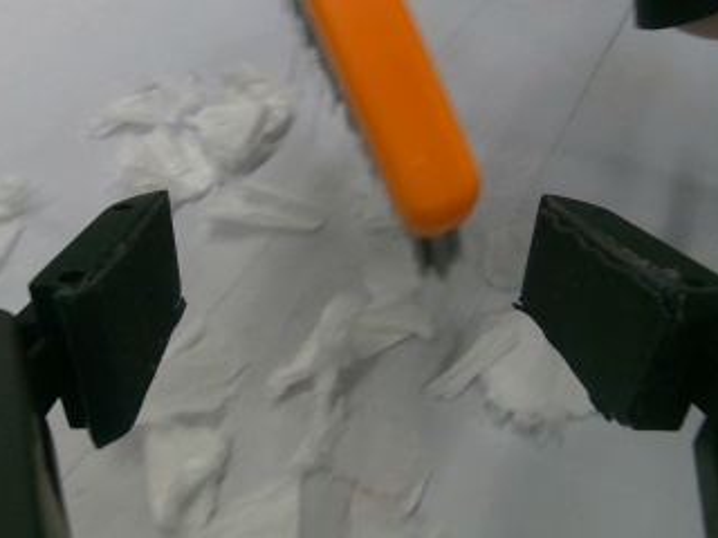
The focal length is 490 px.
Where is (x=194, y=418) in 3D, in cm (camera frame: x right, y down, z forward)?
(-6.0, 5.4, 17.4)

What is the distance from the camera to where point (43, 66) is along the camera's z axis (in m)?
0.291

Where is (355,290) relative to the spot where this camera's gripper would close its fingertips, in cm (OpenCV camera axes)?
(0.1, 1.4, 10.7)

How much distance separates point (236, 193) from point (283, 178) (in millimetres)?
26

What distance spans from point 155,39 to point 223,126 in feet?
0.375

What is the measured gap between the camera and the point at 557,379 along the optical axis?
197 mm

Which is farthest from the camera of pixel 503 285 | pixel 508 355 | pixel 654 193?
pixel 654 193

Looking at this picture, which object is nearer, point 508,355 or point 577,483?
point 577,483

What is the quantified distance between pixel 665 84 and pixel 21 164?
0.379 meters

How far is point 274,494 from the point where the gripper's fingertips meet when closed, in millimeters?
103

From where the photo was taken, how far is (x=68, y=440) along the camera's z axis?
0.170 meters

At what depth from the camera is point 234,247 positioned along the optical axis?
0.224 meters

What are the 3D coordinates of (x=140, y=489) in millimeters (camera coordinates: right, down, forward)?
(-77, 77, 164)

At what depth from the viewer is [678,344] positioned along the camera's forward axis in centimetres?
7.6

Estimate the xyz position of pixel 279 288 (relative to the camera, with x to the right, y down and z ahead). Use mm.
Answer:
(-36, 8, 214)

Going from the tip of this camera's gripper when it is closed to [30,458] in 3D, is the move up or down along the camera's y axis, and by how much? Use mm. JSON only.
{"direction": "down", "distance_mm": 24}

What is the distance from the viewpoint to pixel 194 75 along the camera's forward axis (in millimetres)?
294

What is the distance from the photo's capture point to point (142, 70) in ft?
0.967

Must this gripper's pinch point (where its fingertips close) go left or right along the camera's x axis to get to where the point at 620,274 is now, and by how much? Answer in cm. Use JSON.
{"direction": "right", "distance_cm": 4.6}

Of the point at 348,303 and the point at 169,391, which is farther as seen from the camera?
the point at 348,303

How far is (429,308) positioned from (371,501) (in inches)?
3.22

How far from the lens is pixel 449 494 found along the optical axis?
0.172 meters

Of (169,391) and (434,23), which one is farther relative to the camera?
(434,23)

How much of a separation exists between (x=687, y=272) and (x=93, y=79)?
32.0 cm

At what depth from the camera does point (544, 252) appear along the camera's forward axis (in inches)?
4.00

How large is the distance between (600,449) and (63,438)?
0.649 ft

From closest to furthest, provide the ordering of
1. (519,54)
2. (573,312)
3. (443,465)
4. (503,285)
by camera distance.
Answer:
(573,312), (443,465), (503,285), (519,54)
